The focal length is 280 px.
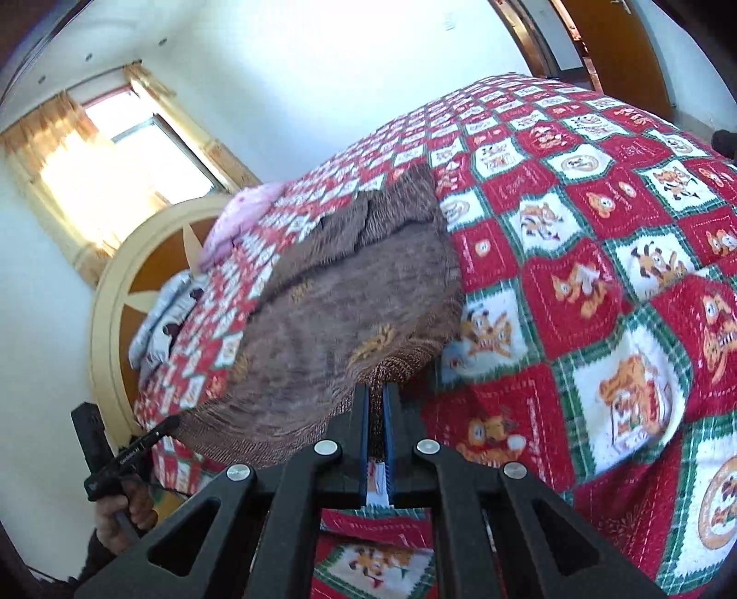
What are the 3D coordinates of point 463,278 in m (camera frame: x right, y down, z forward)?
(0.081, -0.032, 0.240)

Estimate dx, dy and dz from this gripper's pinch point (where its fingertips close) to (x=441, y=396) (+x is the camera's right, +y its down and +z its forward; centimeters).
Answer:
(4.3, 1.6, 4.4)

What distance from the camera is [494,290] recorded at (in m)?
0.211

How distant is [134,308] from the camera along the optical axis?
103.0 centimetres

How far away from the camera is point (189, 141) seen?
1423 millimetres

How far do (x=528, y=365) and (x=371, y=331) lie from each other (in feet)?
0.497

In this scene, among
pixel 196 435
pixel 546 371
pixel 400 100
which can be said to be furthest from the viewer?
pixel 400 100

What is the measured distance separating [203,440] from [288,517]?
0.301 meters

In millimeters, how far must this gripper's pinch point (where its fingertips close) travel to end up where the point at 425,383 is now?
69

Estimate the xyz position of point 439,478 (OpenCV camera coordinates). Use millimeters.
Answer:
(17, 41, 61)

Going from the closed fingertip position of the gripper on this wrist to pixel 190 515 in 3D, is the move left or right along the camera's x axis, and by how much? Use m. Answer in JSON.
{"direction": "left", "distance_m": 0.043}

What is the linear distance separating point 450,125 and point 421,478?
76.6 centimetres

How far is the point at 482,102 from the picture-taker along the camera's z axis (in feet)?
1.923

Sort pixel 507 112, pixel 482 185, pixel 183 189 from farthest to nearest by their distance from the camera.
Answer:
pixel 183 189, pixel 507 112, pixel 482 185

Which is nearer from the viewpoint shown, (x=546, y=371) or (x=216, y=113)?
(x=546, y=371)

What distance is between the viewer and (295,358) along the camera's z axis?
0.310m

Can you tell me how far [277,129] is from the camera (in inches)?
75.63

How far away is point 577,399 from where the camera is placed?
0.115 metres

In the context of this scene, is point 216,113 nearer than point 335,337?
No

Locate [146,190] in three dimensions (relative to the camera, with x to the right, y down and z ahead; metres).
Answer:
(-1.367, -0.759, 1.174)

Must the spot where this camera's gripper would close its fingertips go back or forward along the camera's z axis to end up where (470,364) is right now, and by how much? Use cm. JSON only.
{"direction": "forward", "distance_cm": 5.0}

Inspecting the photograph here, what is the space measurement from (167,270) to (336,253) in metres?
1.363

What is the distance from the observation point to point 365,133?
75.65 inches

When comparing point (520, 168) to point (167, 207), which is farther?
point (167, 207)

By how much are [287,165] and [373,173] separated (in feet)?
6.548

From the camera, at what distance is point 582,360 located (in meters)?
0.125

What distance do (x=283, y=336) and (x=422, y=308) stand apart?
20.2cm
